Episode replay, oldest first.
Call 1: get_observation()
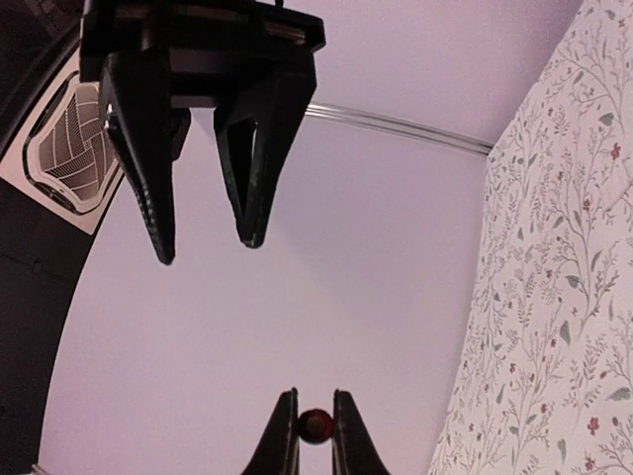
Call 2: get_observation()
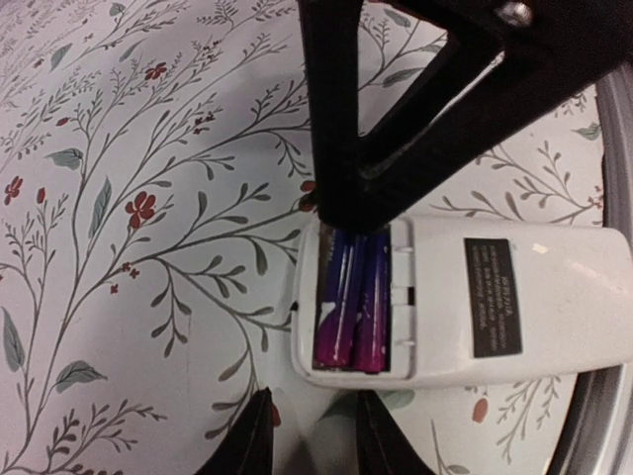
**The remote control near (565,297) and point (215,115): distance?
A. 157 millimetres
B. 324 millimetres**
A

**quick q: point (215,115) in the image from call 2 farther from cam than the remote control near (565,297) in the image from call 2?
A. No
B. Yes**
B

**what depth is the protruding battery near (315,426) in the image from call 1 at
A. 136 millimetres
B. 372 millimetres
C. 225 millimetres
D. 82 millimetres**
D

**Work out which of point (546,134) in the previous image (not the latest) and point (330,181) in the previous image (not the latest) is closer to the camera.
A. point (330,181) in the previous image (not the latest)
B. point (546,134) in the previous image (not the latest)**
B

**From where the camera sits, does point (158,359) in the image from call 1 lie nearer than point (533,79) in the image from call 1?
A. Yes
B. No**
B

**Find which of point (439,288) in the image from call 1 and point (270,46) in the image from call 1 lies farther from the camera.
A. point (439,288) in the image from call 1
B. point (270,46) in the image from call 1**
A

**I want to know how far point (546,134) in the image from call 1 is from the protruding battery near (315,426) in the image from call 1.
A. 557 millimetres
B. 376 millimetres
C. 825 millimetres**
A

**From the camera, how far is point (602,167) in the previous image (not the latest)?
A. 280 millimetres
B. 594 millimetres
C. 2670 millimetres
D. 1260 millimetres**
A

